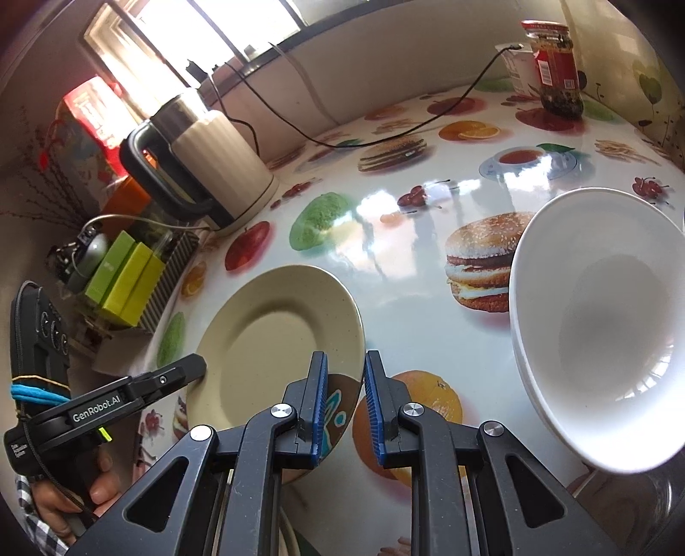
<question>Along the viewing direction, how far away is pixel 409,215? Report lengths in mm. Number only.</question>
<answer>217</answer>
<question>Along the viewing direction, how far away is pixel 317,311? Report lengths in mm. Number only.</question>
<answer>149</answer>
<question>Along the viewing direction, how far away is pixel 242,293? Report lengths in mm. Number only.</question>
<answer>188</answer>
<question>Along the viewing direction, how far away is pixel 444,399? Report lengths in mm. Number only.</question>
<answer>128</answer>
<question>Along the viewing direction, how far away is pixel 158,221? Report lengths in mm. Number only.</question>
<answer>453</answer>
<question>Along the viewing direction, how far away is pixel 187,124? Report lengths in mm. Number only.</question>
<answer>270</answer>
